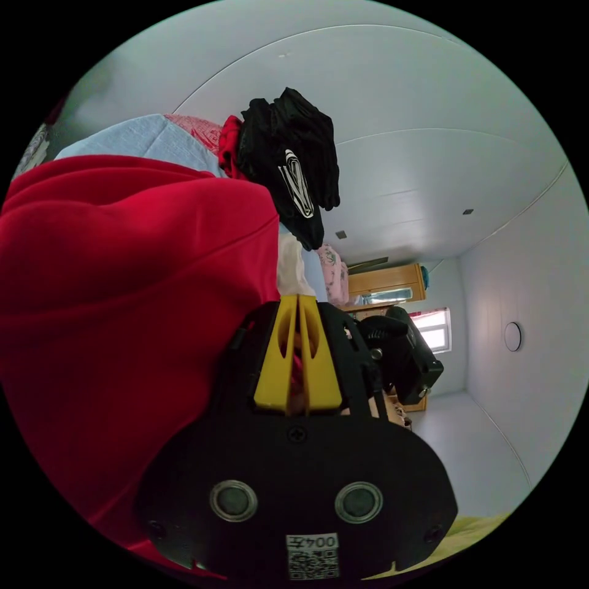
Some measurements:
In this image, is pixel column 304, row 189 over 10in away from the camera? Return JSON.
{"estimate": true}
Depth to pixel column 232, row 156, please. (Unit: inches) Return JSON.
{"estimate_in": 14.8}
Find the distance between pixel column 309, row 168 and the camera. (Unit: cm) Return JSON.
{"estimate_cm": 40.7}
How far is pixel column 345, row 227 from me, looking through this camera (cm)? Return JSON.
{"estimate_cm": 134.9}
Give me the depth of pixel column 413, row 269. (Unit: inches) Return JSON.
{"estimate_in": 89.5}
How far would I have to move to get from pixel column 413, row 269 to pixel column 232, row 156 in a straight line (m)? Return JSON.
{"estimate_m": 2.745}
